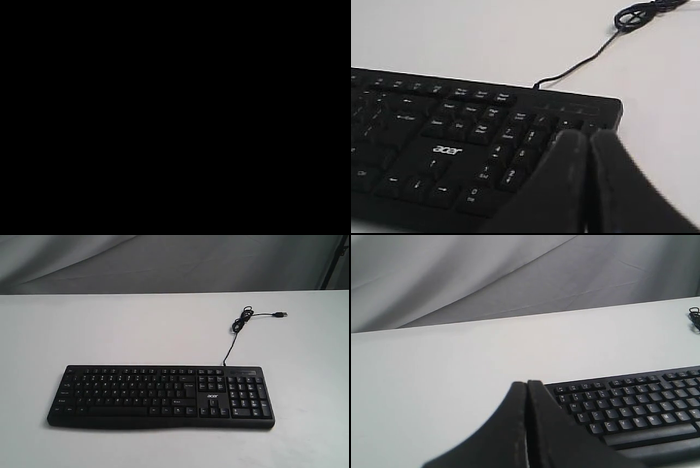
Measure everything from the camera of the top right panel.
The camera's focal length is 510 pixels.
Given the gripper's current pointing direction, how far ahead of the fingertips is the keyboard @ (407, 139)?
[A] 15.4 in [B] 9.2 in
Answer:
[B] 9.2 in
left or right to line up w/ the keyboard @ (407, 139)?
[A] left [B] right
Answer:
[A] left
